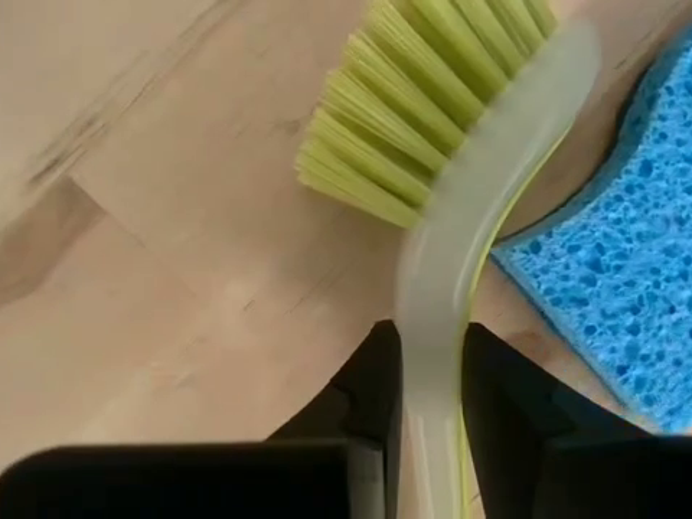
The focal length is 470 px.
The picture puts pixel (90,241) at a depth of 11.5 centimetres.
Going straight from pixel (78,281) to the yellow-green dish brush near (457,188) covers 9.0 centimetres.
Measured in 3D, the distance from pixel (488,61) to pixel (140,156) is 8.1 centimetres.
The camera's distance to pixel (273,189) is greater than its distance to pixel (488,61) by 2.8 centimetres.
